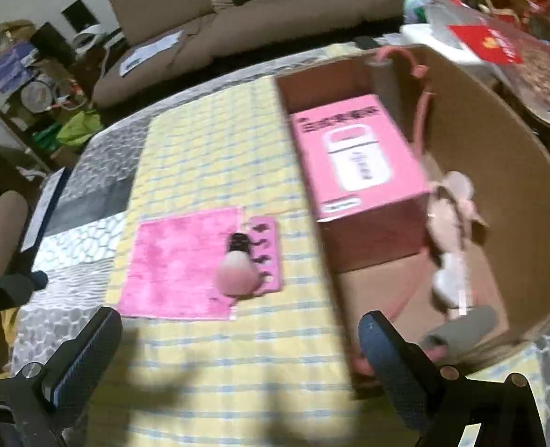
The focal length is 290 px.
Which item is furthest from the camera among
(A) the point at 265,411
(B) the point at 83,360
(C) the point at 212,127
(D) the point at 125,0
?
(D) the point at 125,0

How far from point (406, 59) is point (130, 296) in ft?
1.491

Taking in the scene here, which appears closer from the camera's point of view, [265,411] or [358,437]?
[358,437]

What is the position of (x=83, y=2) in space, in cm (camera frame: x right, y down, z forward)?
(-112.3, -139.4, 107.8)

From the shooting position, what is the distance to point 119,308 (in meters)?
0.345

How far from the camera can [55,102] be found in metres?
1.212

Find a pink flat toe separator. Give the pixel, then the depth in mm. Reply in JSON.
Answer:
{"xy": [269, 254], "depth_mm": 324}

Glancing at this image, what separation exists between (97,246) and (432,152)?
55.2 centimetres

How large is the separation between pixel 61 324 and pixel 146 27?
162.4cm

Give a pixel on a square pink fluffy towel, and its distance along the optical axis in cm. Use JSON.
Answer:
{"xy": [177, 267], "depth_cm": 35.9}

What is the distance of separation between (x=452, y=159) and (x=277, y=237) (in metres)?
0.237

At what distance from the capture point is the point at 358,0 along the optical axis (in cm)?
85.7

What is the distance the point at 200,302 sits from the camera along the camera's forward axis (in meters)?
0.323

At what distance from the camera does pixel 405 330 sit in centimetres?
24.6

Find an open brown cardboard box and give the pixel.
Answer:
(528, 177)

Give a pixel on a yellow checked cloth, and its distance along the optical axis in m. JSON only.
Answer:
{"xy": [210, 177], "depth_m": 0.439}

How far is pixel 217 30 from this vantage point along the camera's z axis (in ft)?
3.167

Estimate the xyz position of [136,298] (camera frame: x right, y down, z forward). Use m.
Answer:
(-0.185, 0.102, 0.348)

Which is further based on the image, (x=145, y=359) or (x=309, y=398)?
(x=145, y=359)

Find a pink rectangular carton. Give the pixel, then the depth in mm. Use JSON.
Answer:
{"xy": [359, 159], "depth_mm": 240}

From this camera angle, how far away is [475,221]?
262mm

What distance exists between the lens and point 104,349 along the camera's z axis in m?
0.083
